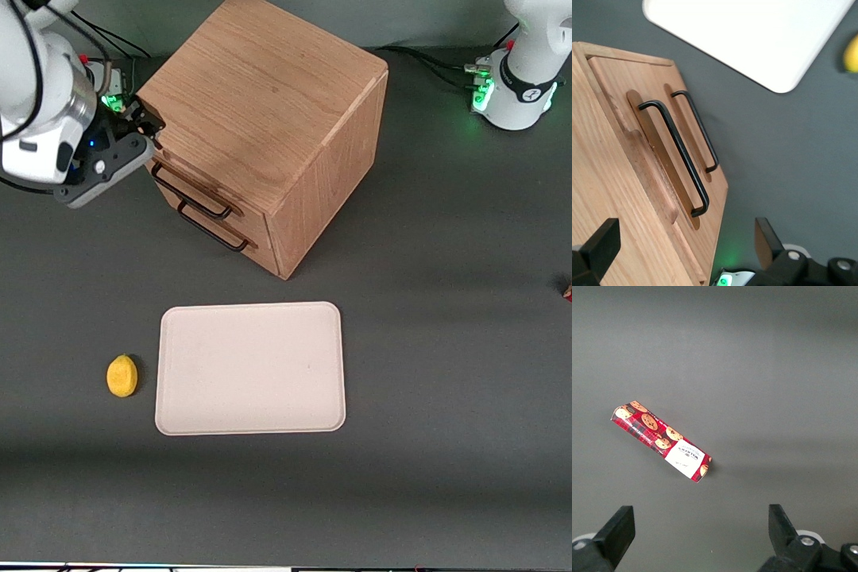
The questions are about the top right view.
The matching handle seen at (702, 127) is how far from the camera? 45.0 cm
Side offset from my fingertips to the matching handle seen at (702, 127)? 1.4 cm right
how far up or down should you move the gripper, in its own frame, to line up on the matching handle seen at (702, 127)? 4.6 cm up
